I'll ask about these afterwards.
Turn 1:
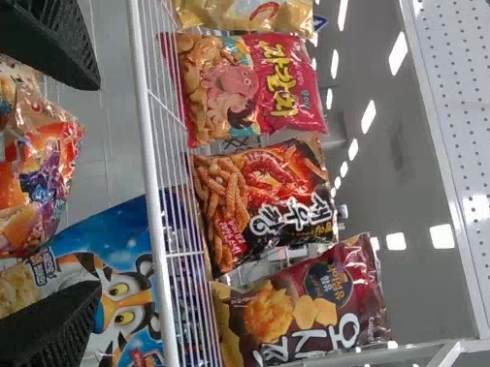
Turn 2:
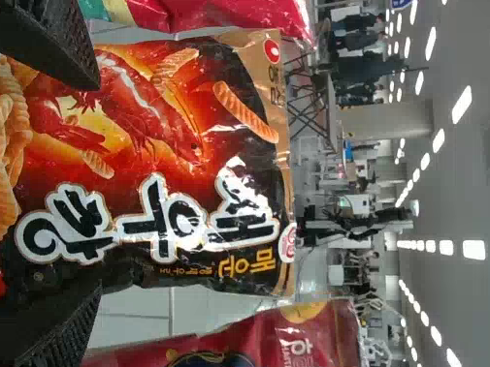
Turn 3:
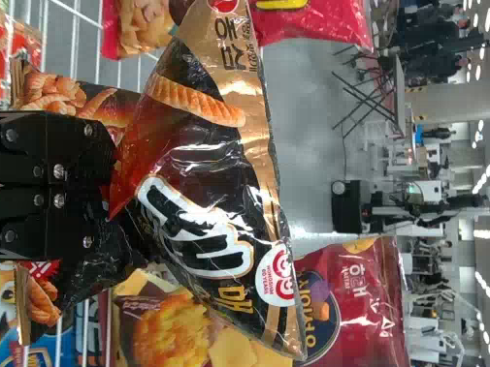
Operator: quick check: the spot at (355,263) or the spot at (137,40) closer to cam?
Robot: the spot at (355,263)
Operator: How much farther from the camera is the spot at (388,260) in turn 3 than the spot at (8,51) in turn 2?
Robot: 141 mm
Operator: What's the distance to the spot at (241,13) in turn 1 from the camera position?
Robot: 586 mm
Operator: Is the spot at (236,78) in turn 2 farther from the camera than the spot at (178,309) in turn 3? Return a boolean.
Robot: false
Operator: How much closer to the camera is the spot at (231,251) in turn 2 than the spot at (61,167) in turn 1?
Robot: 325 mm
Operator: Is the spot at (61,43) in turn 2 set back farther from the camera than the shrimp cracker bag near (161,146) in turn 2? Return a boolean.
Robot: false
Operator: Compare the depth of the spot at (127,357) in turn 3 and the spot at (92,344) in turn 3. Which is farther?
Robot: the spot at (92,344) in turn 3
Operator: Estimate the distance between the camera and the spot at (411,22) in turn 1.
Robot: 598 mm
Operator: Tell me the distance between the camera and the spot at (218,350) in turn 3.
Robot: 272 mm
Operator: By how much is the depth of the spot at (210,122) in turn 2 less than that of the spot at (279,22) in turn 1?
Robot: 408 mm
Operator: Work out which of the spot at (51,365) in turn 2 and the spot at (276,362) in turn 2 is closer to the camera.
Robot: the spot at (51,365) in turn 2
